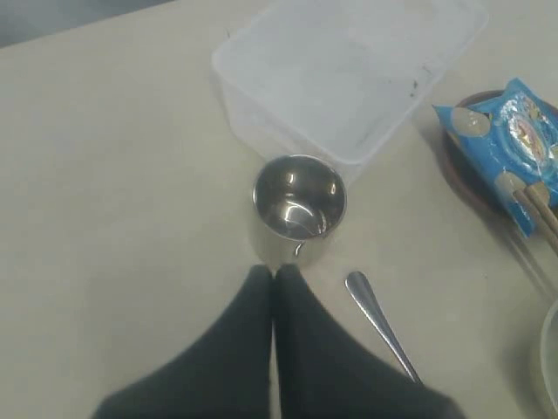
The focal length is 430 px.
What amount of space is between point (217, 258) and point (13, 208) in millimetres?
181

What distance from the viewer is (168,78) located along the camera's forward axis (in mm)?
448

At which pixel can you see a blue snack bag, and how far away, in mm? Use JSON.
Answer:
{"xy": [510, 140], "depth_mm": 367}

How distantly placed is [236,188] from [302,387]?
336mm

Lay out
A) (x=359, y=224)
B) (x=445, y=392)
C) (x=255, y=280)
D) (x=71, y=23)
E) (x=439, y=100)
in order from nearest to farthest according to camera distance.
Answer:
(x=255, y=280), (x=445, y=392), (x=359, y=224), (x=439, y=100), (x=71, y=23)

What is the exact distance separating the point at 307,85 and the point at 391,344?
0.839 feet

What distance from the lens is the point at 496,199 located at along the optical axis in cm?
36.7

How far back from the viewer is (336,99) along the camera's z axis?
0.44 metres

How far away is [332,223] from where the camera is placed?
12.20 inches

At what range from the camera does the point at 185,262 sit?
35.9cm

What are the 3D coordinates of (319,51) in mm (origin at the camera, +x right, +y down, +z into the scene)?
(45, -148, 459)

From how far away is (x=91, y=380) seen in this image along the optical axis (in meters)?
0.31

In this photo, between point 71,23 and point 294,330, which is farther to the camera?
point 71,23

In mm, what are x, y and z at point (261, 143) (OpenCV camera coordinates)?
(-14, -42, 384)

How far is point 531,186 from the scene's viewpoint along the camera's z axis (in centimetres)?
35.3

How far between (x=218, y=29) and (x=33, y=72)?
7.73 inches

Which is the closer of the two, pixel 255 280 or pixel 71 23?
pixel 255 280

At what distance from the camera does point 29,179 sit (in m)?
0.39
